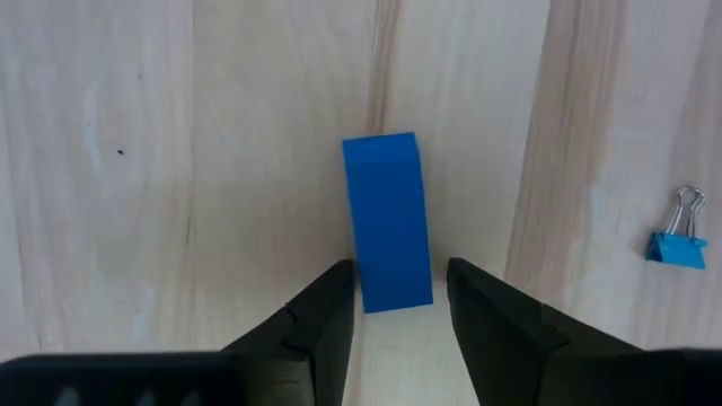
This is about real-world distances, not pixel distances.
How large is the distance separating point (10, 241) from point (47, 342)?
0.030m

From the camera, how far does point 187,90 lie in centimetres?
9.2

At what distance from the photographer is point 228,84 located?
0.092 meters

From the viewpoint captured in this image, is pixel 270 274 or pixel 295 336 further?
pixel 270 274

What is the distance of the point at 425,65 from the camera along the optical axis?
0.312 feet

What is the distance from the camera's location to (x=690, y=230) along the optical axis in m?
0.111

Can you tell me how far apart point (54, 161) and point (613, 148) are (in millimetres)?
151

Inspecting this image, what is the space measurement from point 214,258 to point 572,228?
103 millimetres

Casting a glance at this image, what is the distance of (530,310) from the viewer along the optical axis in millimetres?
70

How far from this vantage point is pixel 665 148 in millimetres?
105

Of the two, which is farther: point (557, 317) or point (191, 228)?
point (191, 228)

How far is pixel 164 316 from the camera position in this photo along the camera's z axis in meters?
0.103

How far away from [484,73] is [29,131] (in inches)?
4.61

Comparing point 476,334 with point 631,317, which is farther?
point 631,317

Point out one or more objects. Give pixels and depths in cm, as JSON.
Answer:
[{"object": "small blue binder clip", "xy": [675, 244], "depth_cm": 10.9}]

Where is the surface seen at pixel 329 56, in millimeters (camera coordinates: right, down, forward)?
(-9, -38, 93)

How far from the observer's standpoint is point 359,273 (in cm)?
10.4

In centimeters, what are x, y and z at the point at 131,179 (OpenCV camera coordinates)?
(-6.1, -0.7, 9.5)
